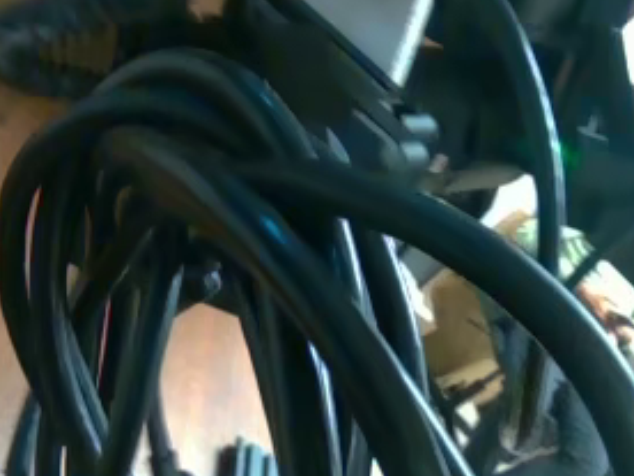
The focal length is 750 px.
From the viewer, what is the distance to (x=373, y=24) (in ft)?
0.734

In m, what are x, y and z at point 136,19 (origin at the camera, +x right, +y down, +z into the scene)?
(-0.059, -0.071, 0.251)

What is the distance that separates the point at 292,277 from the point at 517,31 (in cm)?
18.5

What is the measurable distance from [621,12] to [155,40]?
0.166m

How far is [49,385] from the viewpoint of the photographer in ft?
0.433

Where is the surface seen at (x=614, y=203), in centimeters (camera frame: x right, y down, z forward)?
(11.6, -1.3, 29.0)

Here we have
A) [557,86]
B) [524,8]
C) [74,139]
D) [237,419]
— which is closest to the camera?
[74,139]

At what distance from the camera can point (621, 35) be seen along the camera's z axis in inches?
10.76

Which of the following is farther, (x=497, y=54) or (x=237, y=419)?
(x=237, y=419)

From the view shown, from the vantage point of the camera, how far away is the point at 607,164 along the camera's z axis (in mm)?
289

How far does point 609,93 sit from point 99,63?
0.184 meters

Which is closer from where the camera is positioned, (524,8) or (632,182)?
(524,8)

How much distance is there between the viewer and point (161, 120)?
4.53 inches

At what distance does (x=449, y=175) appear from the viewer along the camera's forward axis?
0.278 metres

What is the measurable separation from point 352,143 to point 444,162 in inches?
2.92

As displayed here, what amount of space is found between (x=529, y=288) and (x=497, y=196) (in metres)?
0.243

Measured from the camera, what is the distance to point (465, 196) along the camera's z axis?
30.4cm

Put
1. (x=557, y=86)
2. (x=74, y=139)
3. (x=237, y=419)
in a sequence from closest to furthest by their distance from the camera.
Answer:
(x=74, y=139), (x=557, y=86), (x=237, y=419)

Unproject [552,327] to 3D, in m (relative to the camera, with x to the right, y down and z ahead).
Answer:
(0.028, 0.011, 0.089)

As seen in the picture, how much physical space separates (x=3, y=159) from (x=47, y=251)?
23.89 inches

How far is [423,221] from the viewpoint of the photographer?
92 millimetres

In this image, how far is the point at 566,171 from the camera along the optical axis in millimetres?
294
